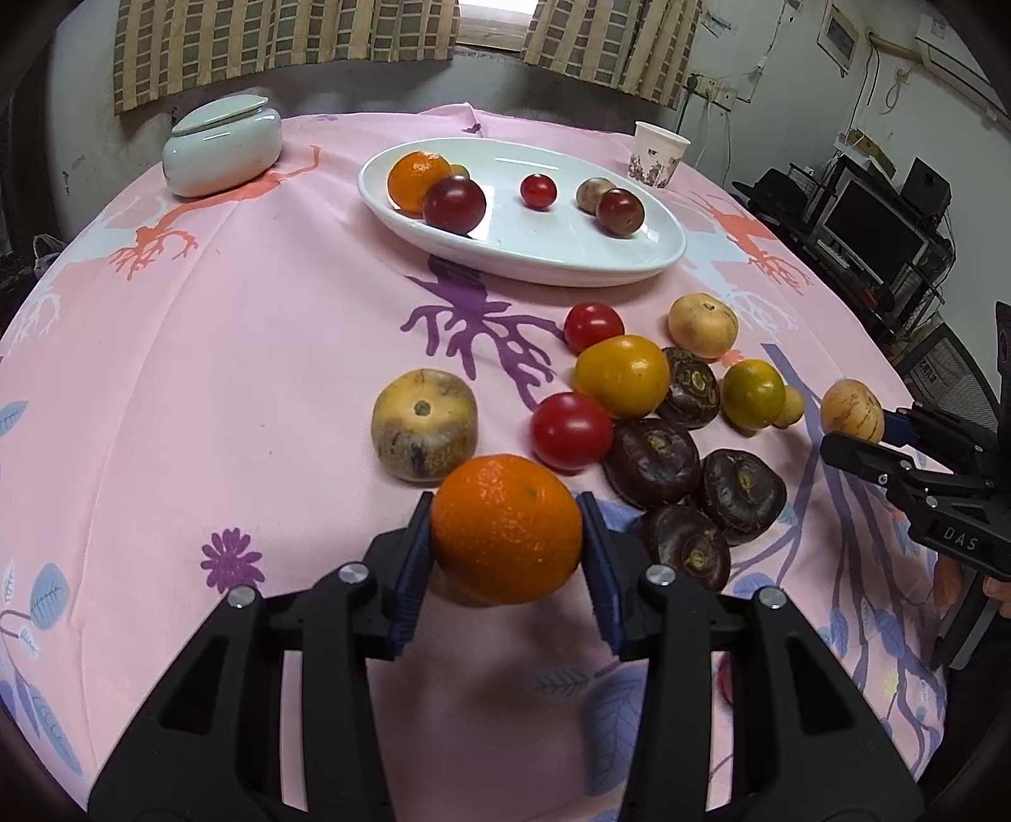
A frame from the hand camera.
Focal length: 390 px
**Question:** 20 millimeters of clearance, enough for the orange mandarin?
**Answer:** no

**Question:** Please identify which of the pale lidded ceramic jar and the orange mandarin is nearest the camera.
**Answer:** the orange mandarin

